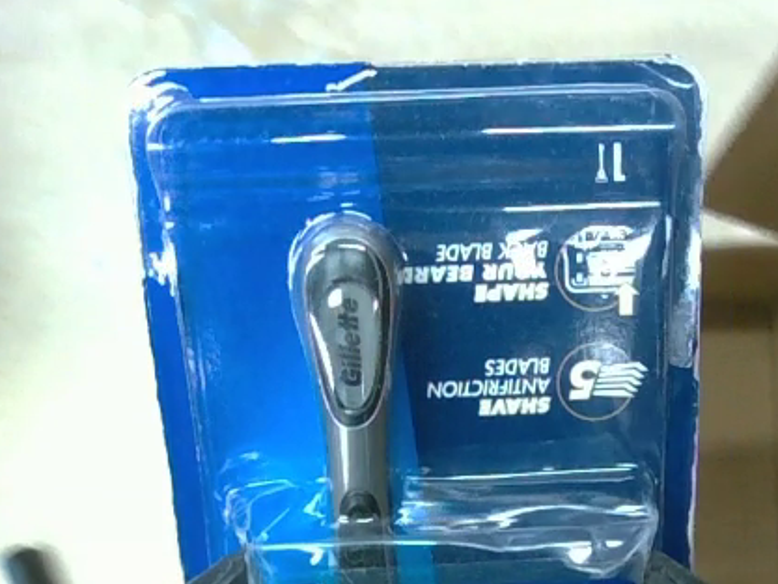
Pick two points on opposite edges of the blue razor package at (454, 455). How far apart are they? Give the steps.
Real size: about 9.6 cm
Edges: (170, 459), (695, 453)
Apparent size = sqrt((695 - 170)^2 + (459 - 453)^2) = 525 px
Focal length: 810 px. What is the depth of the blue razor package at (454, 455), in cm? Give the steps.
Distance = focal length * real size / apparent size = 810 * 9.6 / 525 = 14.8 cm
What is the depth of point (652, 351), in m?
0.145
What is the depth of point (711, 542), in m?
0.328
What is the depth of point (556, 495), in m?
0.146
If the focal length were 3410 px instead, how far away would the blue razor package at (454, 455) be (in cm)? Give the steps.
Distance = focal length * real size / apparent size = 3410 * 9.6 / 525 = 62.4 cm
